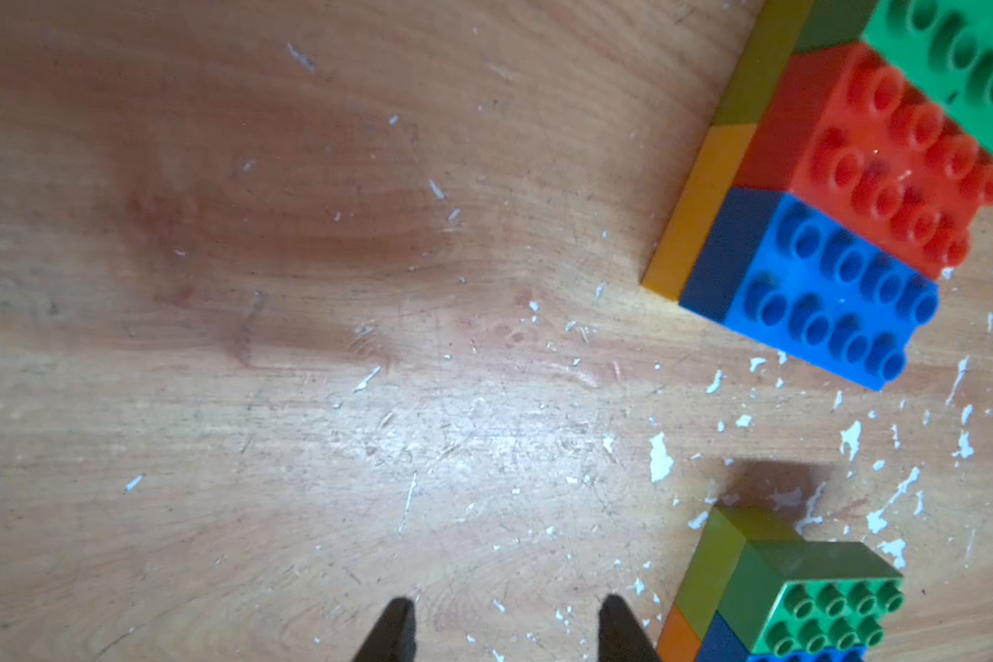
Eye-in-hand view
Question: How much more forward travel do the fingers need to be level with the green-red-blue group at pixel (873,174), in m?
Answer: About 0.058 m.

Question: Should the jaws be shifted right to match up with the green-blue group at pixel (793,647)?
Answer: yes

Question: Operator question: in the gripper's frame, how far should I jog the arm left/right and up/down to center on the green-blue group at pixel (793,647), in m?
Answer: Move the gripper 0.103 m right and 0.076 m down.

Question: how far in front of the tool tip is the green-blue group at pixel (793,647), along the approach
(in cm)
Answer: Approximately 4.4 cm.

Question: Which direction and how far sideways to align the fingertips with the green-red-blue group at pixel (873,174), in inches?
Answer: 3.5 in right, roughly.

